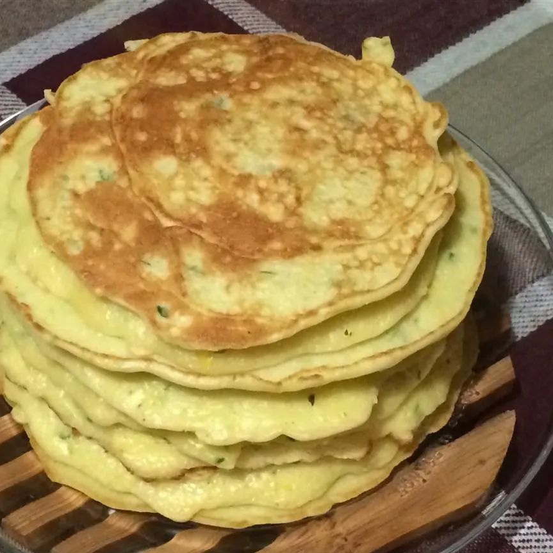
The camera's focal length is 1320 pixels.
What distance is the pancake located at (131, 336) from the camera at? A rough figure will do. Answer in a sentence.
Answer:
It's about 41 cm away.
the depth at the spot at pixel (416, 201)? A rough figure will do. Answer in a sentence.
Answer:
The camera is 44 cm from the spot at pixel (416, 201).
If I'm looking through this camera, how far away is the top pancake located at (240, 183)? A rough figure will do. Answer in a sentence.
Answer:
That's 43 cm.
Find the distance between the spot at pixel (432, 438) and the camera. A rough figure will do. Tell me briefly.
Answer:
48 cm or so.
